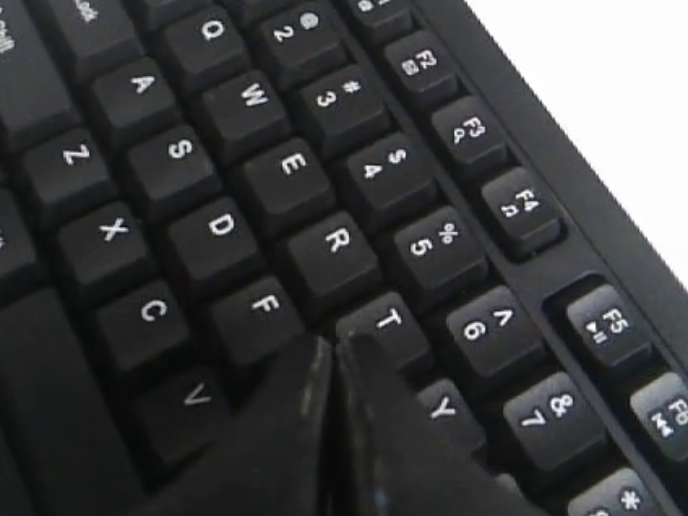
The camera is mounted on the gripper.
The distance from the gripper fingertips to the keyboard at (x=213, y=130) is what (mm)? Return JSON.
=> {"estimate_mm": 73}
